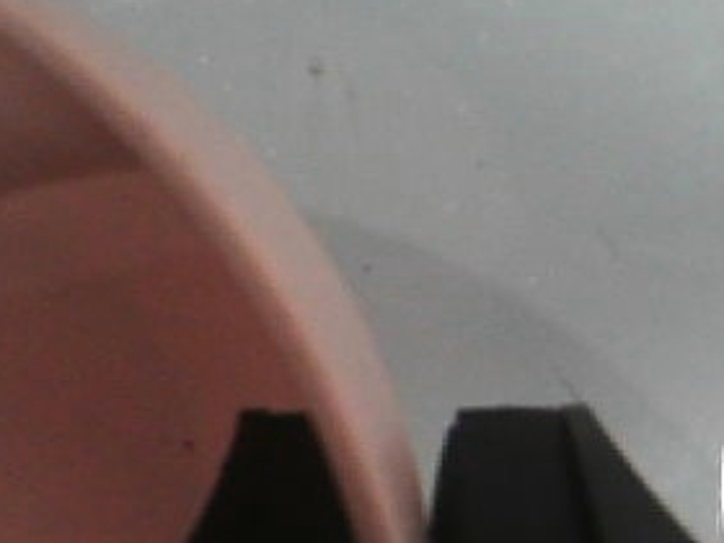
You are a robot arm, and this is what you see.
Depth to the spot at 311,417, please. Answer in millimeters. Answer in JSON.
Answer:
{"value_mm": 109}
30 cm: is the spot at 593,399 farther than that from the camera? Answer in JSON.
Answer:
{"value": false}
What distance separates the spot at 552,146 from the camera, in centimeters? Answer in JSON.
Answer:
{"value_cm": 17.7}
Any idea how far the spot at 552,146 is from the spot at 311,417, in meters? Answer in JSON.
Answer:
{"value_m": 0.080}
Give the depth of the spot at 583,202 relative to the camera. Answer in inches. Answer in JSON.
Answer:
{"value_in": 7.0}
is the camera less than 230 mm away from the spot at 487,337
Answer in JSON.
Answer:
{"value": true}
